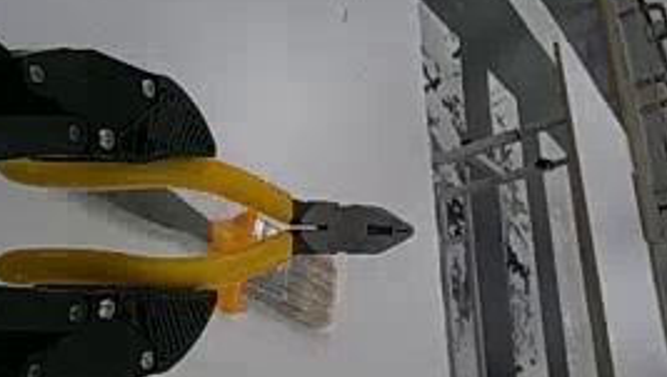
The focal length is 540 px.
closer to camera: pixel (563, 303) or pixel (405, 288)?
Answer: pixel (405, 288)
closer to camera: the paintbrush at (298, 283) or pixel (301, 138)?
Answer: paintbrush at (298, 283)
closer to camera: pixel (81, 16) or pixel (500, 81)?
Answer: pixel (81, 16)
